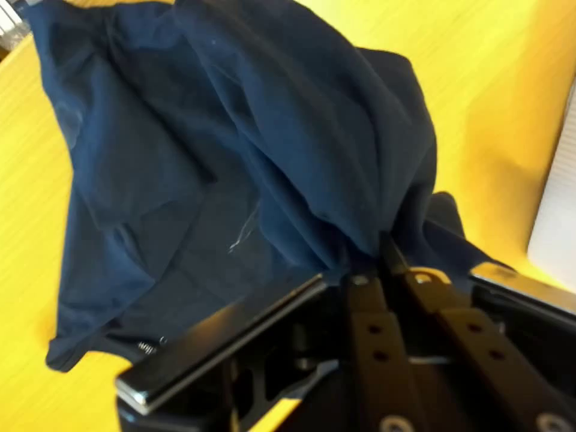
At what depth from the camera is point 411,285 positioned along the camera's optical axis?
124 mm

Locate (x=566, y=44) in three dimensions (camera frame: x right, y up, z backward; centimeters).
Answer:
(24.6, 15.2, -38.7)

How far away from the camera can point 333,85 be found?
0.169m

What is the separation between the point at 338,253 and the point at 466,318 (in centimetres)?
6.1

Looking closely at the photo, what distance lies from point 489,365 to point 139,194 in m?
0.259

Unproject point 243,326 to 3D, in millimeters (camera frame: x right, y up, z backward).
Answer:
(-11, -26, -105)

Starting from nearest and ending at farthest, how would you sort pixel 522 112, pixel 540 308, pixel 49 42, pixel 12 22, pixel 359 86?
pixel 540 308
pixel 359 86
pixel 49 42
pixel 522 112
pixel 12 22

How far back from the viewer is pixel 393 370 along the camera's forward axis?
83 mm

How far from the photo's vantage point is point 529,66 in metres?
0.388

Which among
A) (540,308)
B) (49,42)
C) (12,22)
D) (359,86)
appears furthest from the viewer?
(12,22)

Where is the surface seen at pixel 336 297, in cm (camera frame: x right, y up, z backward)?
(1.4, -2.3, -12.6)

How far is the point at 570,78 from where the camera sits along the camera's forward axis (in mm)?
401

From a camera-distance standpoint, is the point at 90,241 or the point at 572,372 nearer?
the point at 572,372

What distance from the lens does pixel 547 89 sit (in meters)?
0.400

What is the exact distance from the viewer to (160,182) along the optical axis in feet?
0.971

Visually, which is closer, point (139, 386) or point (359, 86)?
point (139, 386)

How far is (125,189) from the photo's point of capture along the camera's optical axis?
0.969 feet

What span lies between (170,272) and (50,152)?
0.410 feet

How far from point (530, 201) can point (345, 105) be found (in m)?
0.356

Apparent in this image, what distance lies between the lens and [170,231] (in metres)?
0.322

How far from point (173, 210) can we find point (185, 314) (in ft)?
0.346
